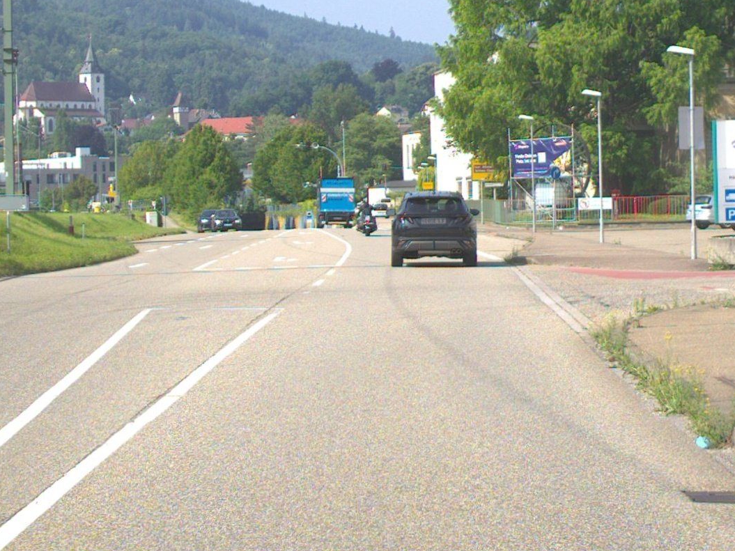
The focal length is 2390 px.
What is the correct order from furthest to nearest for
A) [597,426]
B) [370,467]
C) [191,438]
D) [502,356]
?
[502,356] → [597,426] → [191,438] → [370,467]

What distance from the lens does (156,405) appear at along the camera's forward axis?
17951mm

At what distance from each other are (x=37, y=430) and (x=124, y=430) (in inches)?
23.2

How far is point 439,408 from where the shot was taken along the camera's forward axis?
18.1 meters

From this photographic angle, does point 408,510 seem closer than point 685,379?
Yes

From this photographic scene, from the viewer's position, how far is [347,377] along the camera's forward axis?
68.3 ft

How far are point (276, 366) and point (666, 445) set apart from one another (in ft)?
23.8

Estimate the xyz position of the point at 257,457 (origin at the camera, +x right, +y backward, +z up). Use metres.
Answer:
(-0.67, -14.67, -1.11)

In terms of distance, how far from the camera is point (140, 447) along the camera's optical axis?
15020 mm

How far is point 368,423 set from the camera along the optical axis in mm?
16775

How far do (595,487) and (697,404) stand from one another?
158 inches

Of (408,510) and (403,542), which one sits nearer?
(403,542)

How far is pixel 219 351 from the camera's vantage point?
24346mm

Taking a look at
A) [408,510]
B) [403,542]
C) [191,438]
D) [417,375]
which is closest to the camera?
[403,542]

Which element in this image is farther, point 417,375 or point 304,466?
point 417,375

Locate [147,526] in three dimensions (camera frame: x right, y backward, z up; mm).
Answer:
(-1065, -11577, -1205)

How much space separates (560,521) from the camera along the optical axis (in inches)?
459

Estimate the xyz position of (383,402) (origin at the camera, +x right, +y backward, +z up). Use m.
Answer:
(0.12, -18.41, -0.98)

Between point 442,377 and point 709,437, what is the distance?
5.85 m

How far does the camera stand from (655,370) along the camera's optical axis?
2057 cm

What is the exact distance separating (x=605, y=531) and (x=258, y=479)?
2.65 metres

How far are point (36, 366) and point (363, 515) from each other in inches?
425

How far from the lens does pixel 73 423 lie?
16.6 metres
